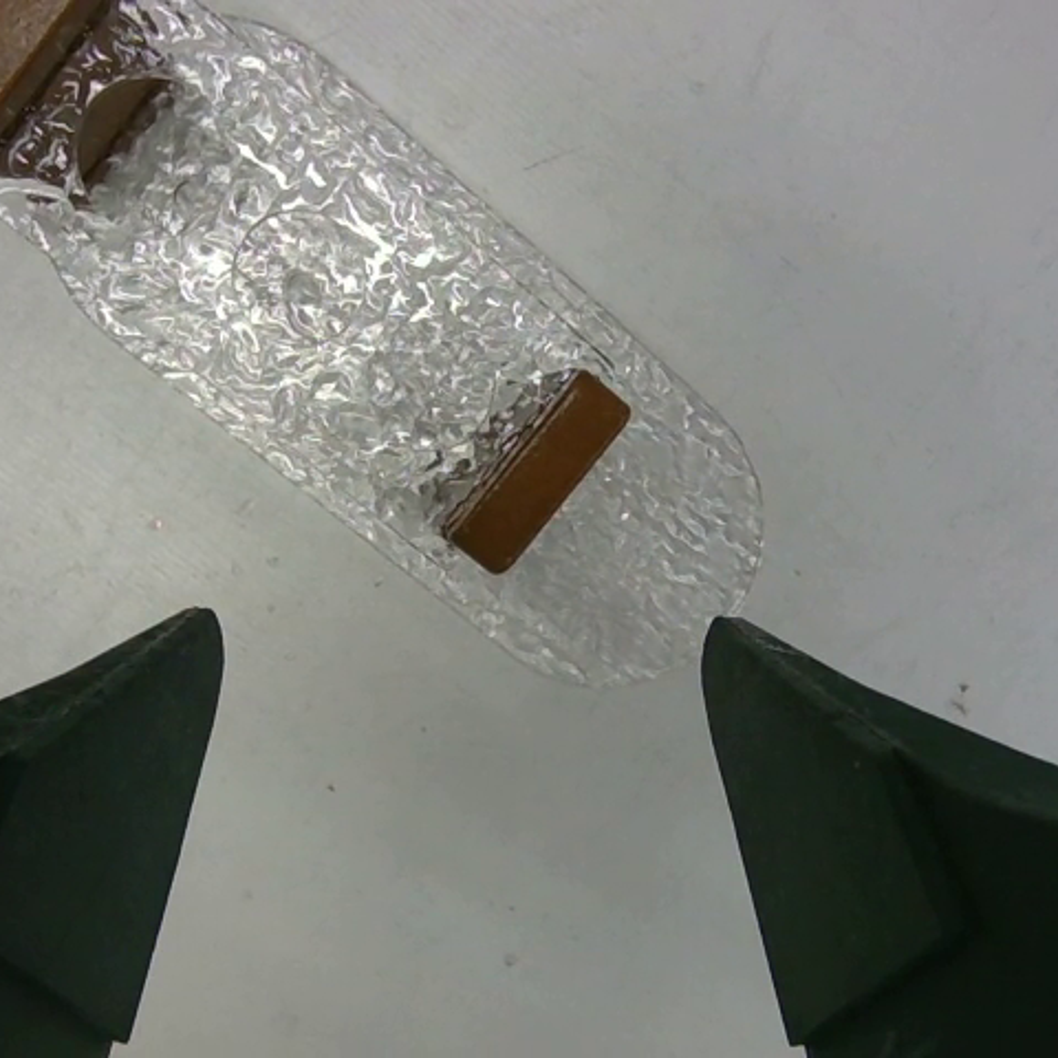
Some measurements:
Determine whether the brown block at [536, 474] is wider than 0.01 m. yes
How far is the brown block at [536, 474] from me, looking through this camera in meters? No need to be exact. 0.23 m
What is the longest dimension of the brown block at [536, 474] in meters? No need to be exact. 0.06 m
